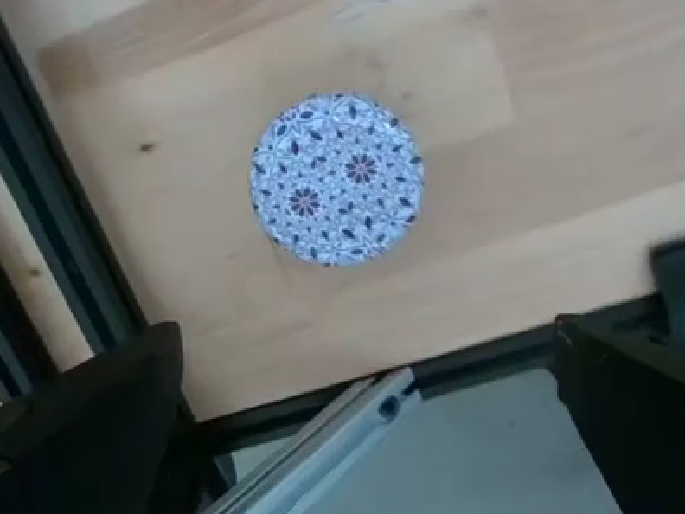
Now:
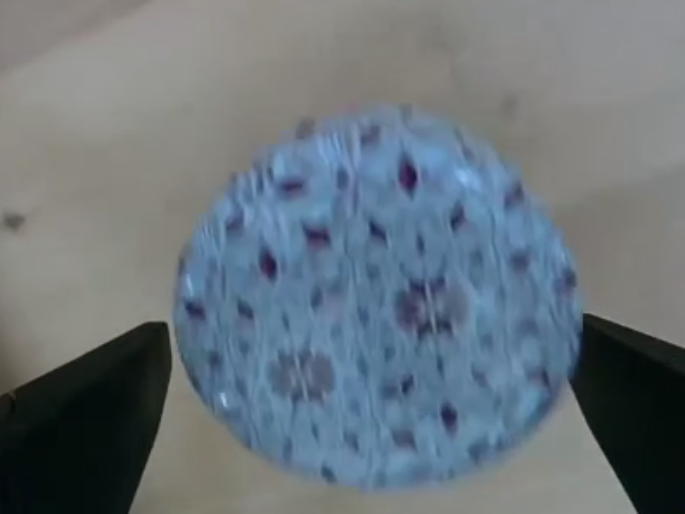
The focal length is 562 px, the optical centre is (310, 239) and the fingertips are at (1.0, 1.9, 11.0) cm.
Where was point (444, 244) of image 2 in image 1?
[366, 140]
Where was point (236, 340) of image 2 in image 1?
[277, 183]
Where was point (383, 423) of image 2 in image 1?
[339, 226]
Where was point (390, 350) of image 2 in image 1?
[343, 189]
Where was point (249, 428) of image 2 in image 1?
[279, 229]
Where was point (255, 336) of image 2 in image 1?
[286, 181]
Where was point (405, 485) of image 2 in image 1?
[348, 258]
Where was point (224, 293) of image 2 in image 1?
[274, 161]
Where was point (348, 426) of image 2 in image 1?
[324, 228]
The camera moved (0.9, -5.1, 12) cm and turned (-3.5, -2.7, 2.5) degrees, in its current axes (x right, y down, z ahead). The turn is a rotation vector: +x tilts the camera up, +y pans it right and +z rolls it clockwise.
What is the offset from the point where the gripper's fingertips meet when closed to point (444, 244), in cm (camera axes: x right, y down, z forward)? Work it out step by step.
Match in image 1: (366, 140)
Lens distortion: small
With the camera's turn undone = (366, 140) rotated by (3.5, 2.7, -2.5) degrees = (389, 101)
Disparity in y = 101 − 244 = -143 px
Pixels from centre = 101 − 239 = -138 px
Depth = (focal length × move down − pixels from centre × move ahead) ÷ disparity = (562 × (-5.1) − (-138) × 12) ÷ (-143) = (-2866.2 − (-1656)) ÷ (-143) = -1210.2 ÷ (-143) = 8.5 cm
Right of the camera = (x − centre x) × depth ÷ focal length = (444 − 310) × 8.5 ÷ 562 = 2.0 cm
Down from the camera = (y − centre y) × depth ÷ focal length = (244 − 239) × 8.5 ÷ 562 = 0.1 cm
Offset = (right, down, depth) − fingertips = (2.0, 0.1, 8.5) − (1.0, 1.9, 11.0) = (1.0, -1.8, -2.5) cm
Between the fingers? no
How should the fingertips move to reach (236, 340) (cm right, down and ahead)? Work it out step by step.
Match in image 1: (277, 183)
Lens distortion: small
With the camera's turn undone = (277, 183) rotated by (3.5, 2.7, -2.5) degrees = (300, 149)
Disparity in y = 149 − 340 = -191 px
Pixels from centre = 149 − 239 = -90 px
Depth = (focal length × move down − pixels from centre × move ahead) ÷ disparity = (562 × (-5.1) − (-90) × 12) ÷ (-191) = (-2866.2 − (-1080)) ÷ (-191) = -1786.2 ÷ (-191) = 9.4 cm
Right of the camera = (x − centre x) × depth ÷ focal length = (236 − 310) × 9.4 ÷ 562 = -1.2 cm
Down from the camera = (y − centre y) × depth ÷ focal length = (340 − 239) × 9.4 ÷ 562 = 1.7 cm
Offset = (right, down, depth) − fingertips = (-1.2, 1.7, 9.4) − (1.0, 1.9, 11.0) = (-2.2, -0.2, -1.6) cm
Between the fingers? maybe
